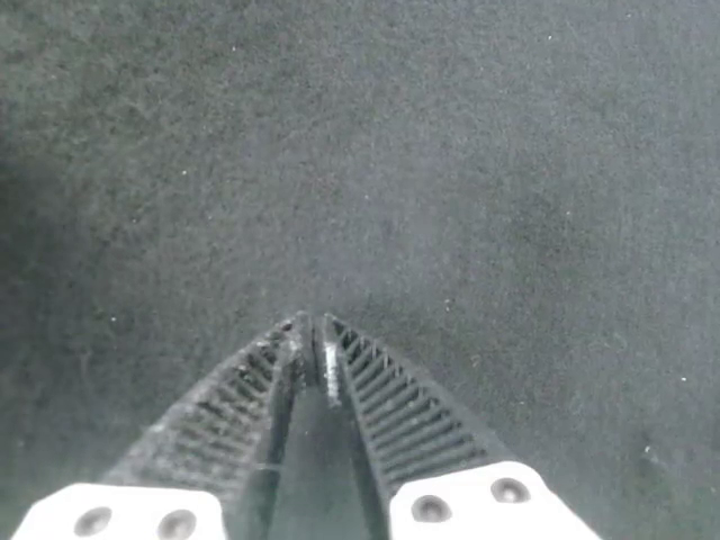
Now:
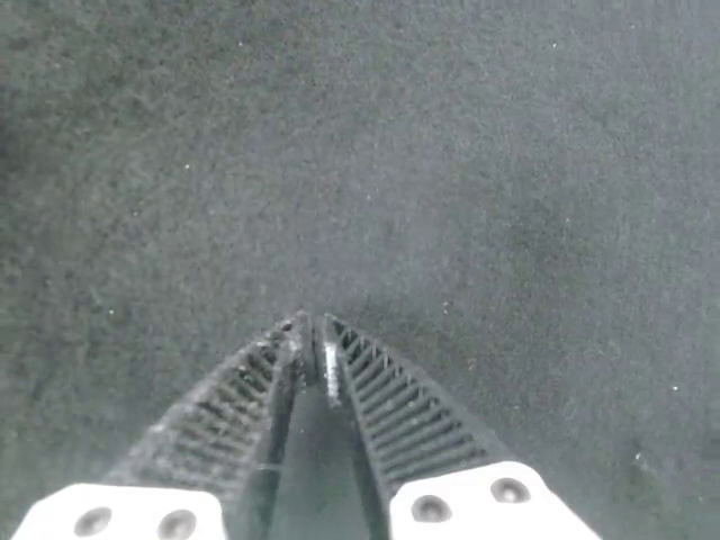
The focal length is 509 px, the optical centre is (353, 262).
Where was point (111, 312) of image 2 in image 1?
[114, 319]
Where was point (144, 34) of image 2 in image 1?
[138, 42]
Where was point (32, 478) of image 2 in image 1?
[40, 486]
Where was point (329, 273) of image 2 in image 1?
[329, 274]
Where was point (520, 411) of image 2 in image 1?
[526, 406]
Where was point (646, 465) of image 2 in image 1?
[655, 457]
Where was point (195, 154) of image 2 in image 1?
[192, 160]
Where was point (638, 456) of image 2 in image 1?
[647, 449]
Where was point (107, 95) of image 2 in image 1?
[103, 104]
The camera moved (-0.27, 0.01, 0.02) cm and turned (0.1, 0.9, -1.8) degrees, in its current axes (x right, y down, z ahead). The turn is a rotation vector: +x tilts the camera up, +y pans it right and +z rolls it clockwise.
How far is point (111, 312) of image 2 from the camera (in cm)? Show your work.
Match in image 1: (114, 319)
Lens distortion: small
With the camera's turn undone = (114, 319) rotated by (-0.1, -0.9, 1.8) degrees = (102, 313)
Parallax in x = 102 - 111 = -9 px, too small to triangulate
Estimated depth ≈ 13.7 cm
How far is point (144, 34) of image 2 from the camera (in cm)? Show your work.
Match in image 1: (138, 42)
Lens distortion: small
With the camera's turn undone = (138, 42) rotated by (-0.1, -0.9, 1.8) degrees = (136, 35)
Parallax in x = 136 - 144 = -8 px, too small to triangulate
Estimated depth ≈ 15.1 cm
